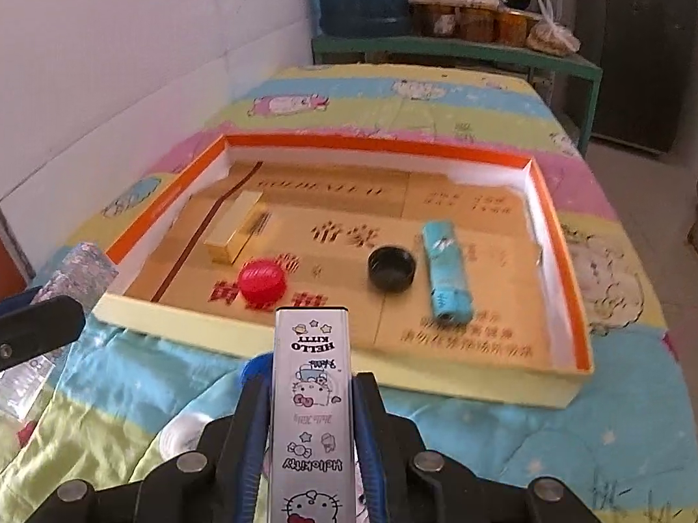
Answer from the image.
[request] distance from the black cap located at column 389, row 266 to the red cap located at column 263, row 283 in mm?
[reply] Approx. 78 mm
[request] Would a 60 mm slot accommodate the black cap located at column 389, row 266 widthwise?
[reply] Yep
[request] The red cap located at column 263, row 283 width in mm?
[reply] Approx. 29 mm
